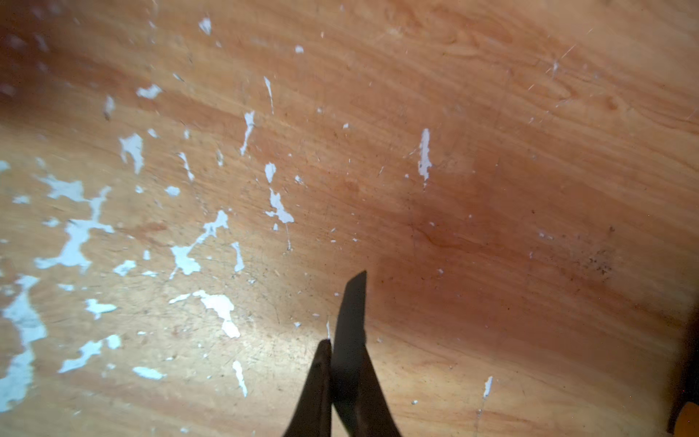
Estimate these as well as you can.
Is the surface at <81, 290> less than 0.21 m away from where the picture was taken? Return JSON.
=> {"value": true}
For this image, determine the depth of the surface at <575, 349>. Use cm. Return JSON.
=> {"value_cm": 16.1}
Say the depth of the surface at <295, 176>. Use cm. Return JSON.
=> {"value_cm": 13.9}
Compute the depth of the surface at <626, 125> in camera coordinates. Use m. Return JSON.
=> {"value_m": 0.166}
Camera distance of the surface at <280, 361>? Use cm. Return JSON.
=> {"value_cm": 13.8}
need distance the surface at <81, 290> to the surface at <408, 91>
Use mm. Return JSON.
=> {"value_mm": 205}
